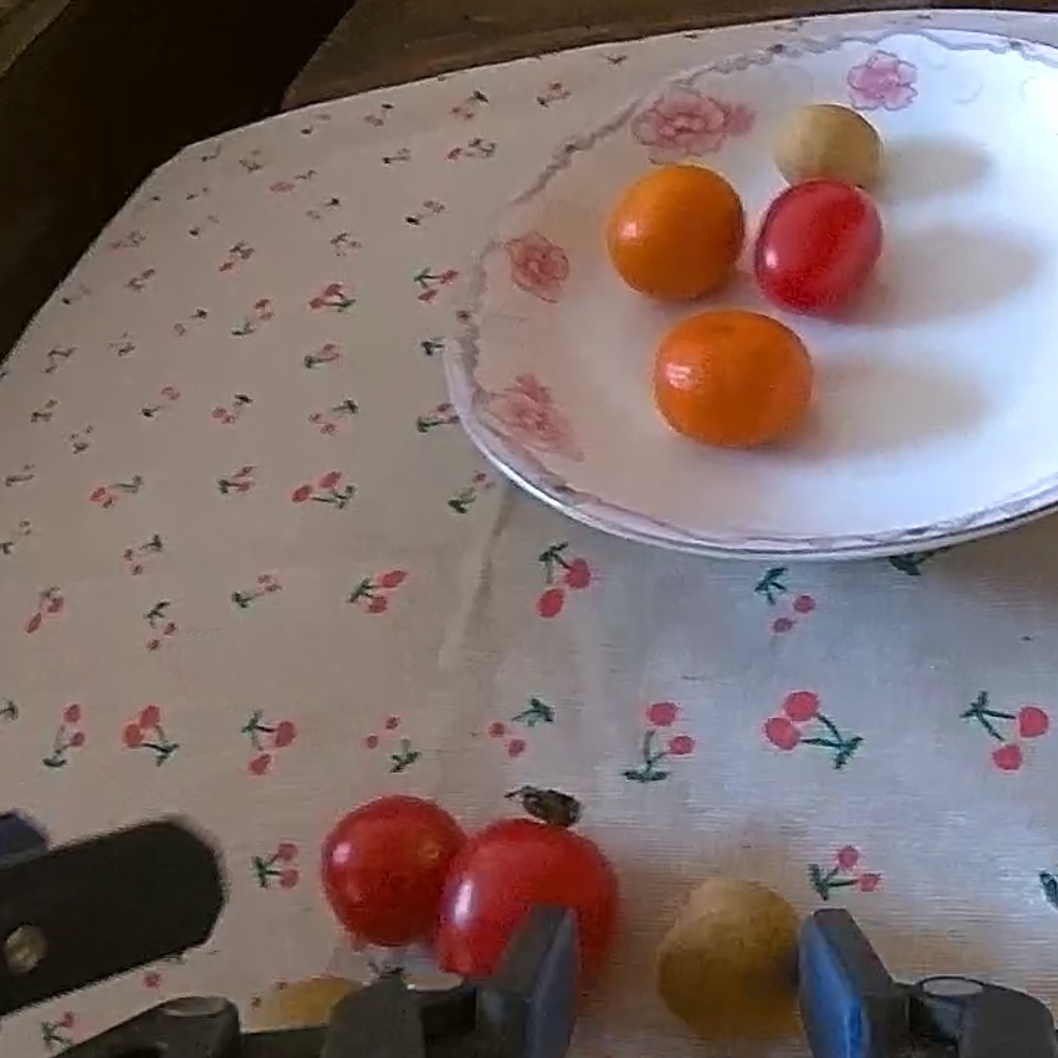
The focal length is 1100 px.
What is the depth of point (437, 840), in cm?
19.1
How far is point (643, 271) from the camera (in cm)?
25.0
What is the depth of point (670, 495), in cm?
22.7
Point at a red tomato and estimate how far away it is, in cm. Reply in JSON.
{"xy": [817, 243], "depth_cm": 23.5}
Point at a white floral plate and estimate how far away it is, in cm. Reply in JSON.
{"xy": [1054, 309], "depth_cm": 23.3}
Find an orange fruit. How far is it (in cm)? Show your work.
Location: (735, 375)
Endpoints: (654, 378), (812, 378)
Span in the image = 812 - 654 = 158 px
Actual span ≈ 3.3 cm
Depth = focal length × actual span / span in the image = 1100 × 3.3 / 158 = 23.0 cm
